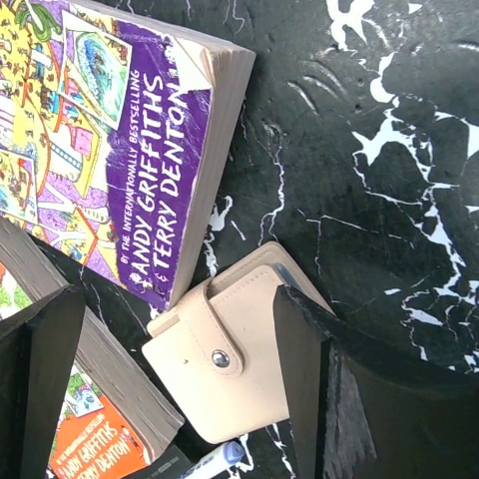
Q1. To back away from the book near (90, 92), should the gripper move toward the right or left side of the image?
A1. right

Q2. Someone told to hand over the right one of the beige wallet and the book, as seen in this photo, gives the beige wallet. Was that wrong?
A2. no

